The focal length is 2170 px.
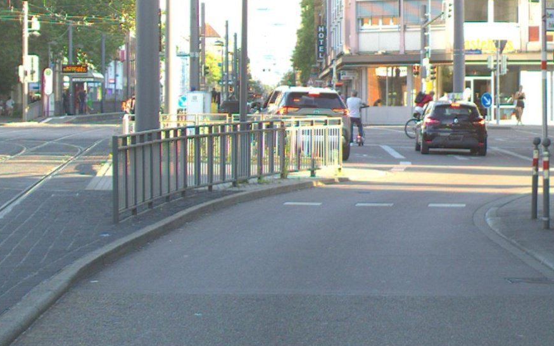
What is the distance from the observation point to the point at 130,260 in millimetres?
19870

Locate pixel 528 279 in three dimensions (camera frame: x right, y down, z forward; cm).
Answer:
(211, 89, 1811)

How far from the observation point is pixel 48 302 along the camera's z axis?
14986 millimetres

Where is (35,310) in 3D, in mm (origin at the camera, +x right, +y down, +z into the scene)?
(-1630, 918, 14671)

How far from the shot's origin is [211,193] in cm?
2994

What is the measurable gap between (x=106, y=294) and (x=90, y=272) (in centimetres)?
95

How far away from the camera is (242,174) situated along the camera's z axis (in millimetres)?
31404

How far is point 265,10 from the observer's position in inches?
1308

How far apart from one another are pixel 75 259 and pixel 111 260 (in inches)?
14.2

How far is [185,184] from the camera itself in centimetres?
2762

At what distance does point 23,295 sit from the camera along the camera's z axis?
1558 centimetres

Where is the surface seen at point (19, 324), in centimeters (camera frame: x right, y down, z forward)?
(-161, 95, 1363)

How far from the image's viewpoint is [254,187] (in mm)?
31667

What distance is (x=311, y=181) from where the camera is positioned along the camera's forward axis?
33694 millimetres
